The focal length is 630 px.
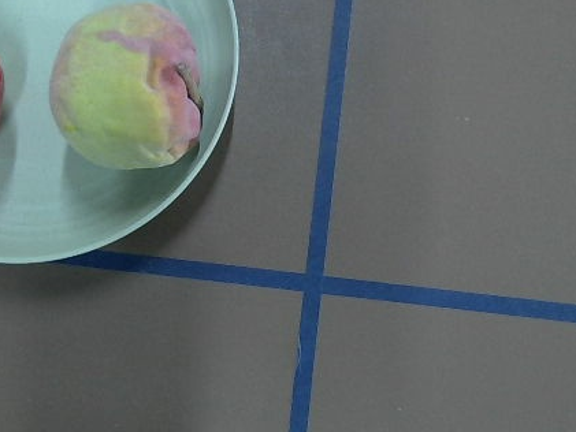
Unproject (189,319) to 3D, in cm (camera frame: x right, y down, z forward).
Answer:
(-5.5, 5.8, 34.8)

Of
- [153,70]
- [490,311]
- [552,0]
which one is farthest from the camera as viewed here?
[552,0]

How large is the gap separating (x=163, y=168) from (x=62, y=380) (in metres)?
0.130

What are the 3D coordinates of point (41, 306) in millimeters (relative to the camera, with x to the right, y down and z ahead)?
(-137, 51, 341)

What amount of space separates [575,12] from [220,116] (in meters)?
0.223

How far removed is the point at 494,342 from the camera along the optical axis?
0.362 metres

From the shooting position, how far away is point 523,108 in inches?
15.01

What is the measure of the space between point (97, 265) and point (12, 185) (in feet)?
0.215

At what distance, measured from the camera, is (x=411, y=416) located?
0.352 meters

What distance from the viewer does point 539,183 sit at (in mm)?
376

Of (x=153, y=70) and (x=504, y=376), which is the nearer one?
(x=153, y=70)

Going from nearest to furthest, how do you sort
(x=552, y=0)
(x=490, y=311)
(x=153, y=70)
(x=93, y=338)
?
(x=153, y=70) < (x=93, y=338) < (x=490, y=311) < (x=552, y=0)

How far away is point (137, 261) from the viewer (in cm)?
34.9

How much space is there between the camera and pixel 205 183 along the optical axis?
0.358 metres

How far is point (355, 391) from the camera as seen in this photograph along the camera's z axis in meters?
0.351

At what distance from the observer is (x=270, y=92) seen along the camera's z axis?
369 millimetres

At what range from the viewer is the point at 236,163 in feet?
1.186

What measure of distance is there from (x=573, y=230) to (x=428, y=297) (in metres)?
0.092

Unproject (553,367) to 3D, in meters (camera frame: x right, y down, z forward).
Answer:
(0.148, 0.085, 0.363)

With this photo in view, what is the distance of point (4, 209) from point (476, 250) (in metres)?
0.266

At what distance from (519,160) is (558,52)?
0.230 ft

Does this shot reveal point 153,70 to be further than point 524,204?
No
